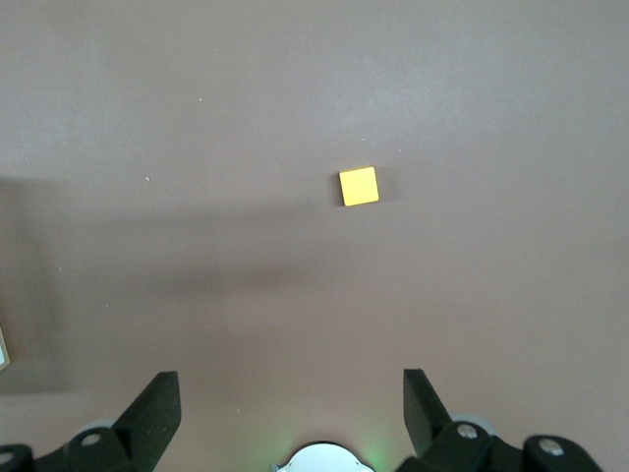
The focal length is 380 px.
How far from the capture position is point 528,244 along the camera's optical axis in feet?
1.973

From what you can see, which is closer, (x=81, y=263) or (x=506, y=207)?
(x=506, y=207)

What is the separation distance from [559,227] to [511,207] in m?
0.085

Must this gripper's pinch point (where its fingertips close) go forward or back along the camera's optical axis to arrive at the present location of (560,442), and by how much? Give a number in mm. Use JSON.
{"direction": "back", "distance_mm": 69}

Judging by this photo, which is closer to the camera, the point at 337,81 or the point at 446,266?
the point at 337,81

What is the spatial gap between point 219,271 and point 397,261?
0.963ft

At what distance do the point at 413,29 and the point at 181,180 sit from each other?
41.2cm

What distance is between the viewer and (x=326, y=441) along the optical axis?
27.62 inches

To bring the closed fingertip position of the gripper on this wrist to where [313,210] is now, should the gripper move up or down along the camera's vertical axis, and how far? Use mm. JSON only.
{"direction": "up", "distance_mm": 102}

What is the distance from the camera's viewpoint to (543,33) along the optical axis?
1.744 feet

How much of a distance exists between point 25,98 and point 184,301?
1.305ft

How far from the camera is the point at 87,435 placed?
10.3 cm

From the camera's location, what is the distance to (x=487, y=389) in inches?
26.14

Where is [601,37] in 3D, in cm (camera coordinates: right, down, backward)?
(40.0, -28.0, -52.9)

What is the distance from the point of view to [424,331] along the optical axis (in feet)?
2.110

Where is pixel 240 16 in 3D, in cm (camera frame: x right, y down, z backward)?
(-11.0, -31.8, -54.3)

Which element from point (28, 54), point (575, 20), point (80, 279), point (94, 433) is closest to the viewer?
point (94, 433)

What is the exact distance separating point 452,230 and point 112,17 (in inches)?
23.71

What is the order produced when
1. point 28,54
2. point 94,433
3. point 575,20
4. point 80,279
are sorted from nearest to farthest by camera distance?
point 94,433 → point 575,20 → point 28,54 → point 80,279

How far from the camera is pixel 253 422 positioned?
698 millimetres

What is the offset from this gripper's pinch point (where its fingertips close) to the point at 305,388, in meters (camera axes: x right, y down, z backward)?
(-0.010, 0.211, -0.514)

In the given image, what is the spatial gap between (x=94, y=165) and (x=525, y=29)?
26.58 inches

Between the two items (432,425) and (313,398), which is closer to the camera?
(432,425)

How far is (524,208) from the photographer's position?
23.19 inches

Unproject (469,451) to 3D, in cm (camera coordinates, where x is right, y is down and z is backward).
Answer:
(3.9, 5.4, -9.6)

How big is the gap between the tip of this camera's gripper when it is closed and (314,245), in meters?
0.455

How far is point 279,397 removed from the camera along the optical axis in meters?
0.684
